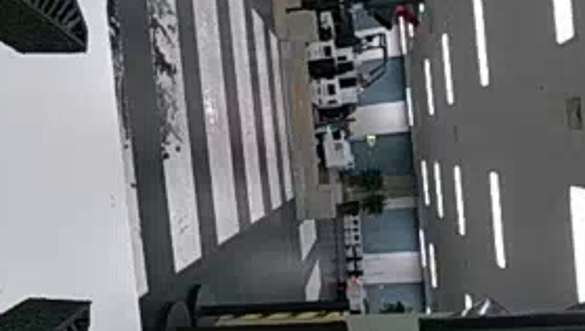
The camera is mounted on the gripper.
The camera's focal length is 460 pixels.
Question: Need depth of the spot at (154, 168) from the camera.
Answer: Around 225 cm

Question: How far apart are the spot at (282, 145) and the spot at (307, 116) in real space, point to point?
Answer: Around 158 cm

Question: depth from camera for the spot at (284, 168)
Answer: Around 579 cm

